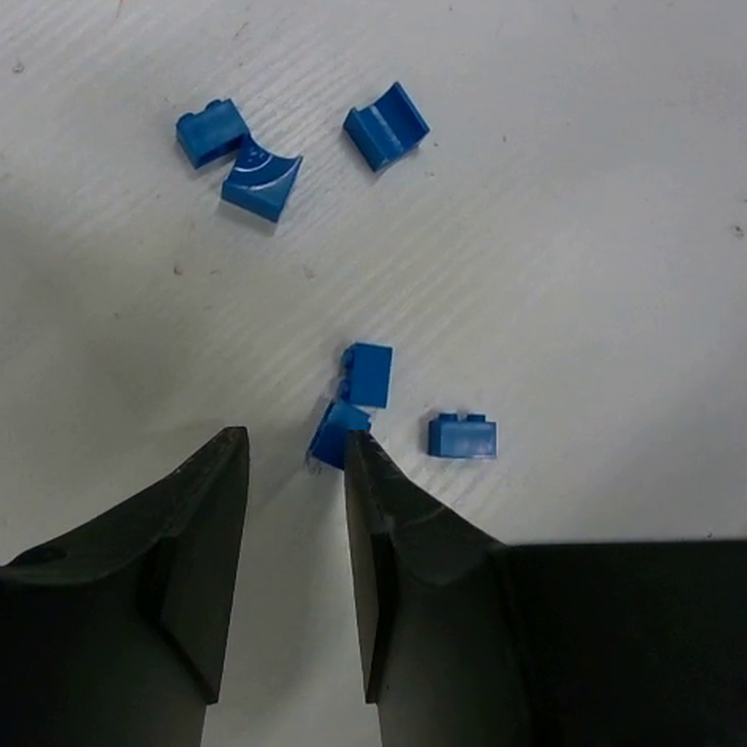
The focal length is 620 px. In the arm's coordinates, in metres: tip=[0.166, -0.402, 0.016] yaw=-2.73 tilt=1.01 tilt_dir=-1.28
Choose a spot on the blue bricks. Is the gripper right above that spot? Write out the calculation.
Blue bricks: at (387, 127)
Going straight down, the gripper lands at: (298, 442)
Offset right in the image ≈ 0.023 m
Offset up in the image ≈ 0.083 m
Image right, in the arm's axes = (cos(yaw), sin(yaw)) = (cos(-2.73), sin(-2.73)) = (-0.916, -0.400)
Image up, in the arm's axes = (-sin(yaw), cos(yaw)) = (0.400, -0.916)
Move = offset right · image right + offset up · image up = 0.023 · (-0.916, -0.400) + 0.083 · (0.400, -0.916) = (0.012, -0.085) m
Goal = tip + move = (0.166, -0.402) + (0.012, -0.085) = (0.178, -0.487) m
Length of the move = √(0.012² + (-0.085)²) = 0.086 m
Lined up (within 0.02 m)? 0.086 ≥ 0.02, so no
